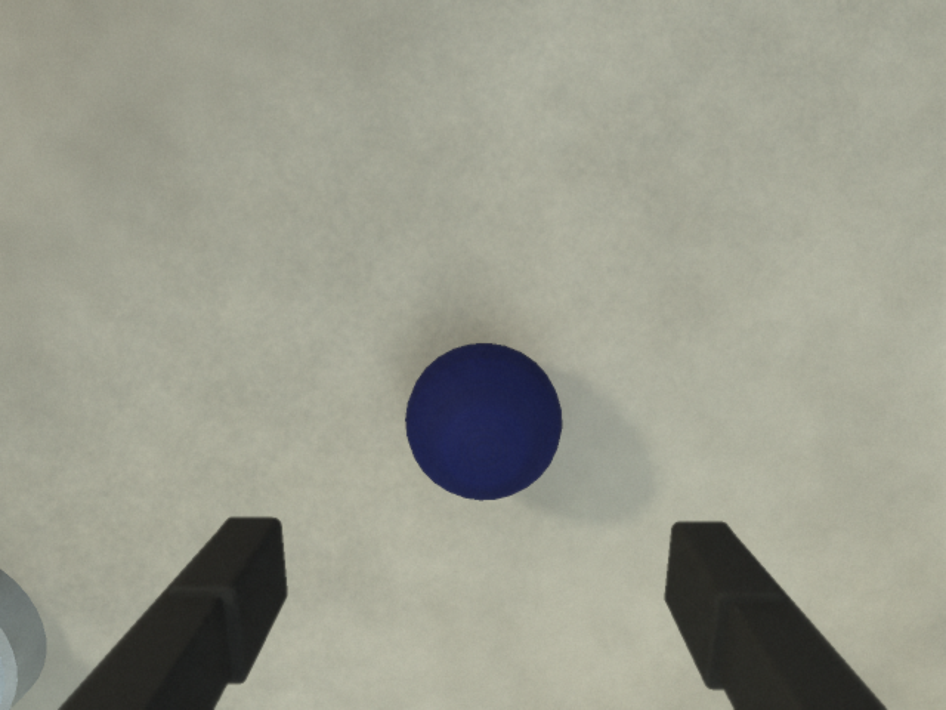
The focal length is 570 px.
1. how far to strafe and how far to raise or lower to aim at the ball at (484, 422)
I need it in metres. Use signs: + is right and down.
(+0.002, -0.002)
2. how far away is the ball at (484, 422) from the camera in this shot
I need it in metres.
0.176
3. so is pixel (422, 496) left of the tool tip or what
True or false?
true
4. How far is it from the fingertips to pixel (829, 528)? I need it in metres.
0.204
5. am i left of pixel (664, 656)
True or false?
true
